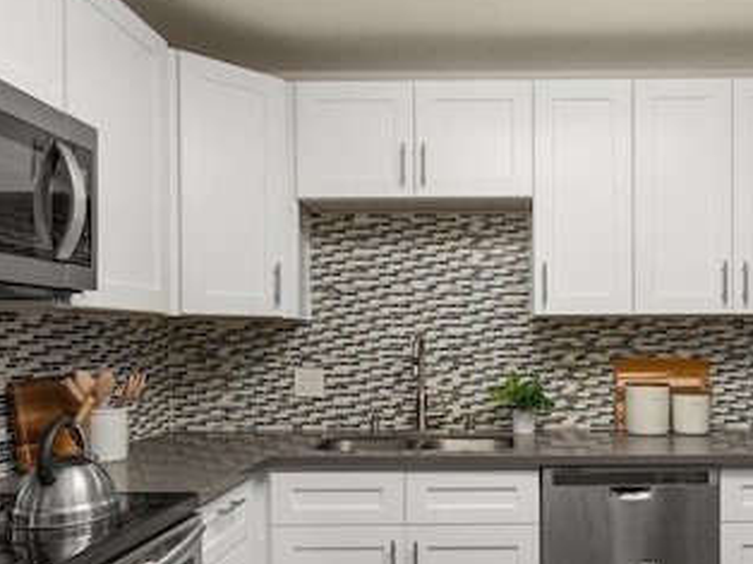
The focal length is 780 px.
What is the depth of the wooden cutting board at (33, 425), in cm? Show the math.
Edge pixels: (27, 376), (27, 472)
Physical size ≈ 27.5 cm
Apparent size = 472 - 376 = 96 px
Depth = focal length * physical size / apparent size = 780 * 27.5 / 96 = 223.4 cm
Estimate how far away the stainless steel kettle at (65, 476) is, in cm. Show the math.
Edge pixels: (65, 417), (65, 527)
Physical size ≈ 21.6 cm
Apparent size = 527 - 417 = 110 px
Depth = focal length * physical size / apparent size = 780 * 21.6 / 110 = 153.2 cm
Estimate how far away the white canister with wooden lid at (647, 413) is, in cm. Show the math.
Edge pixels: (647, 384), (647, 436)
Physical size ≈ 20.3 cm
Apparent size = 436 - 384 = 52 px
Depth = focal length * physical size / apparent size = 780 * 20.3 / 52 = 304.5 cm
